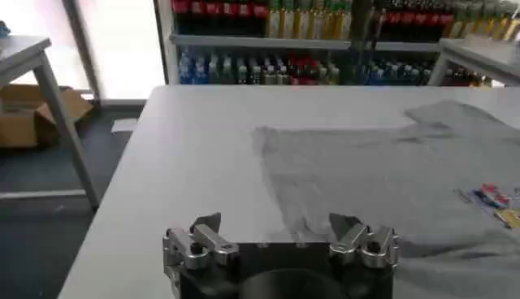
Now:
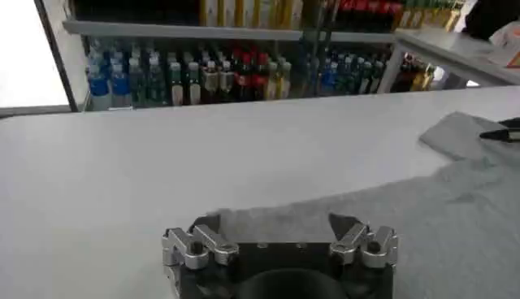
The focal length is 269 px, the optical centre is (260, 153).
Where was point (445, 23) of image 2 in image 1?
[502, 32]
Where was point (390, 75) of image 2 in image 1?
[435, 81]
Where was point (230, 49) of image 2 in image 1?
[287, 57]
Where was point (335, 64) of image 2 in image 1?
[381, 71]
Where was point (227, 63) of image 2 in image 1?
[284, 68]
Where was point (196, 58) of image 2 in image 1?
[259, 63]
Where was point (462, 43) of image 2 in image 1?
[510, 51]
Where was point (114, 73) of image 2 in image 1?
[197, 73]
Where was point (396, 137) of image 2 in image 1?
[387, 110]
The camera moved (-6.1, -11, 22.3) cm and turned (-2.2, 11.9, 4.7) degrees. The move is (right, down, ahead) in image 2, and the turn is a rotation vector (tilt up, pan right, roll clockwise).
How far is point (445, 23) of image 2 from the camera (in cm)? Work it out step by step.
In image 1: (502, 32)
Lens distortion: small
Corrected for the turn = (502, 32) rotated by (2.2, -11.9, -4.7) degrees = (410, 22)
Disparity in x = 410 − 445 = -35 px
Pixels from centre = 410 − 260 = 150 px
Depth = (focal length × move right − pixels from centre × move ahead) ÷ disparity = (269 × (-6.1) − 150 × 22.3) ÷ (-35) = (-1640.9 − 3345) ÷ (-35) = -4985.9 ÷ (-35) = 142.5 cm
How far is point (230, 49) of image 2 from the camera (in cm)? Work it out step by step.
In image 1: (287, 57)
Lens distortion: small
Corrected for the turn = (287, 57) rotated by (2.2, -11.9, -4.7) degrees = (222, 45)
Disparity in x = 222 − 230 = -8 px, too small to triangulate
Depth by eye ≈ 124.1 cm
